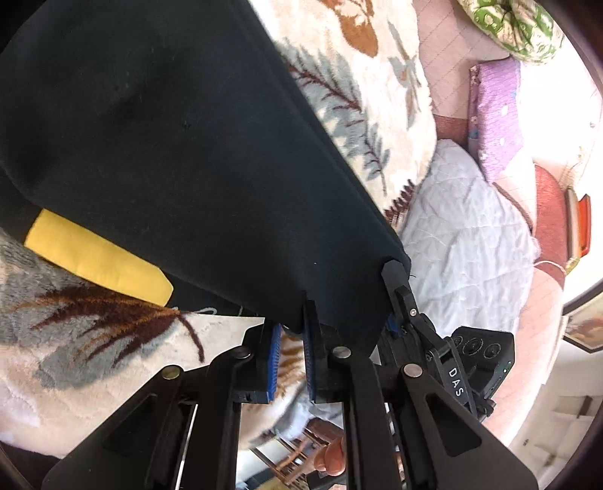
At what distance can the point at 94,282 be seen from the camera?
0.075 meters

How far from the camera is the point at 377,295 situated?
156 millimetres

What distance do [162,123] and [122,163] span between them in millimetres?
22

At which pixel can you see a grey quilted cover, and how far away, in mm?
(463, 234), 310 mm

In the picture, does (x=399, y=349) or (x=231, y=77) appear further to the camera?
(x=399, y=349)

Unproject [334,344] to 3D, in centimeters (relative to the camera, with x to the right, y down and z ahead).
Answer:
(1.8, 3.8, 8.5)

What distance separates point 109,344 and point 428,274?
0.367m

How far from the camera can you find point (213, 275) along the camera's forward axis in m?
0.106

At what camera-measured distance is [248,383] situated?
0.066 meters

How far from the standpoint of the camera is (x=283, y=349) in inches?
8.14

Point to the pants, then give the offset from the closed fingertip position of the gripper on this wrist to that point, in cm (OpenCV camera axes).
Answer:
[169,150], offset (-4.8, -7.3, -5.3)

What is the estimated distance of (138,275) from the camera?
83 mm

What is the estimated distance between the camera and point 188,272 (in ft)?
0.327

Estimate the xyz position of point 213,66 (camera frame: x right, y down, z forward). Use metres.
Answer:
(-0.033, -0.078, 0.074)

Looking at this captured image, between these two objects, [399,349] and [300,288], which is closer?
[300,288]

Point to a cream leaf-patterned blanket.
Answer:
(75, 346)

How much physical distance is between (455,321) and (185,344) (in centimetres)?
36.9

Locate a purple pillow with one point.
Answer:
(494, 112)

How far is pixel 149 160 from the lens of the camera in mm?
74

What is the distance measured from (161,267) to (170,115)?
6.5cm

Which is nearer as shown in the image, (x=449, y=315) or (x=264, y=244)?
(x=264, y=244)
